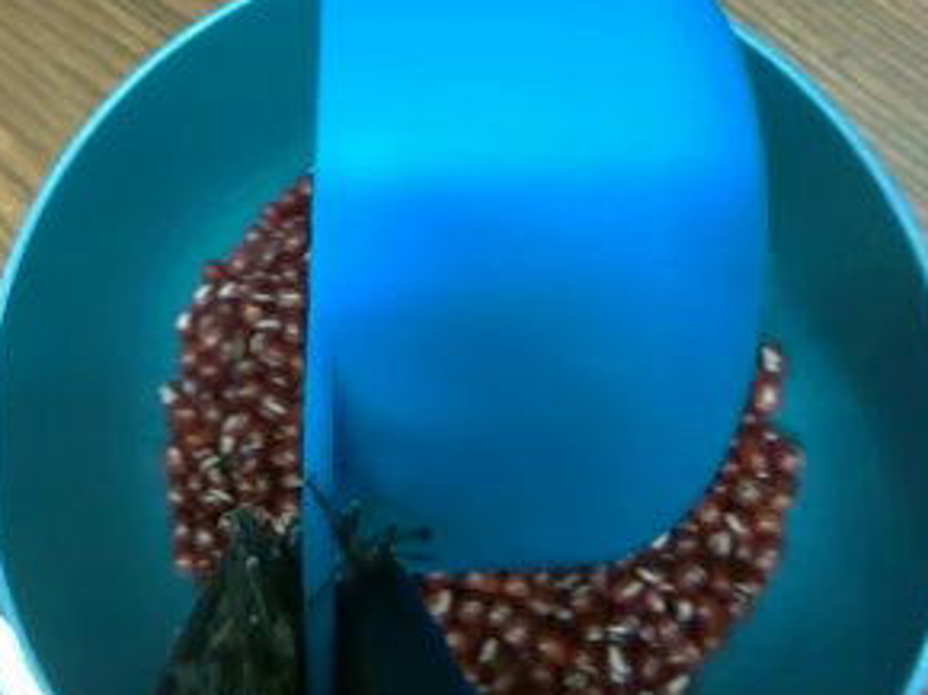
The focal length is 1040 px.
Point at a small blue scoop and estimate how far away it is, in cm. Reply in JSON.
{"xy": [542, 168], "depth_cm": 9.8}
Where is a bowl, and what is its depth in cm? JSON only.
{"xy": [193, 148], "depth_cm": 22.4}
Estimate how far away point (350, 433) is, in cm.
9.8
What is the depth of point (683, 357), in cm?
10.1
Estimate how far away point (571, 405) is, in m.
0.100
